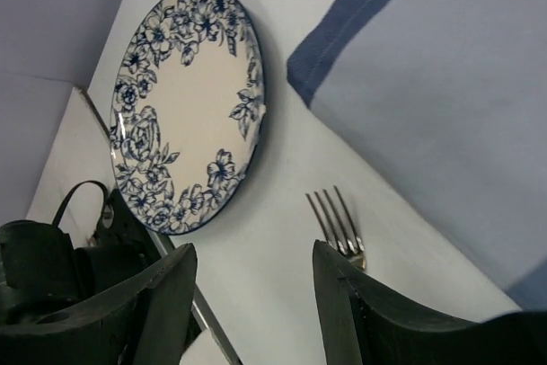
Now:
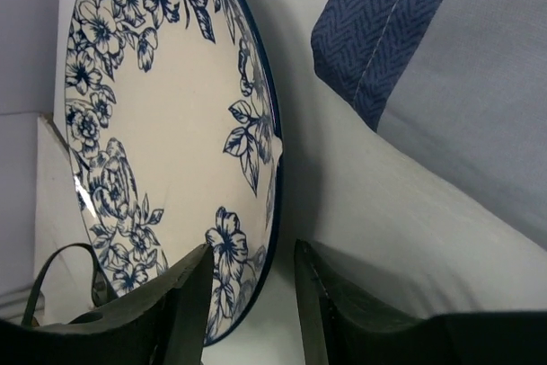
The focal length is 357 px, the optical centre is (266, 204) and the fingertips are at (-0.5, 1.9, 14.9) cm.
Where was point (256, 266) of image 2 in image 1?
[239, 177]
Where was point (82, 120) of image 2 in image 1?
[126, 90]
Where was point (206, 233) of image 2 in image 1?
[207, 165]
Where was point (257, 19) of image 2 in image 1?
[261, 49]
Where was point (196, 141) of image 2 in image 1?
[212, 110]
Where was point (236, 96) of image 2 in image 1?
[243, 87]
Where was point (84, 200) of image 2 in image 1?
[114, 146]
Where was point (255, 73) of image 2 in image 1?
[257, 74]
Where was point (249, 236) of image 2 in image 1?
[237, 164]
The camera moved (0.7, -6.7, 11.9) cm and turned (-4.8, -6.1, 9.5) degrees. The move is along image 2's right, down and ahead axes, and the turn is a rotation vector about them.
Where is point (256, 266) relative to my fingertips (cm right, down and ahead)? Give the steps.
Same point in image 1: (239, 177)
Lens distortion: small
With the camera's turn undone = (239, 177) rotated by (4.8, 6.1, -9.5) degrees = (270, 149)
Parallax in y = 149 - 266 = -117 px
Pixels from centre = 149 - 204 = -55 px
Depth = (focal length · move down - pixels from centre · move ahead) / parallax = (357 · (-6.7) - (-55) · 11.9) / (-117) = (-2391.9 - (-654.5)) / (-117) = -1737.4 / (-117) = 14.8 cm
Right of the camera = (x - centre x) · depth / focal length = (256 - 266) · 14.8 / 357 = -0.4 cm
Down from the camera = (y - centre y) · depth / focal length = (266 - 204) · 14.8 / 357 = 2.6 cm
From the fingertips = (right, down, depth) - fingertips = (-0.4, 2.6, 14.8) - (-0.5, 1.9, 14.9) = (0.1, 0.7, -0.1) cm
Would the fingertips close on that exact spot? yes
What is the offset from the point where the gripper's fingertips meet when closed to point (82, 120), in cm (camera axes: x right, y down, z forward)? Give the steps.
Same point in image 1: (126, 90)
Lens distortion: small
With the camera's turn undone = (126, 90) rotated by (4.8, 6.1, -9.5) degrees = (146, 83)
Parallax in x = 146 - 82 = 64 px
Pixels from centre = 146 - 266 = -120 px
Depth = (focal length · move right - pixels from centre · move ahead) / parallax = (357 · 0.7 - (-120) · 11.9) / 64 = (249.9 - (-1428)) / 64 = 1677.9 / 64 = 26.2 cm
Right of the camera ≈ -13.7 cm
Down from the camera ≈ -6.3 cm
From the fingertips = (right, down, depth) - fingertips = (-13.7, -6.3, 26.2) - (-0.5, 1.9, 14.9) = (-13.2, -8.2, 11.3) cm
Would the fingertips close on that exact spot? no
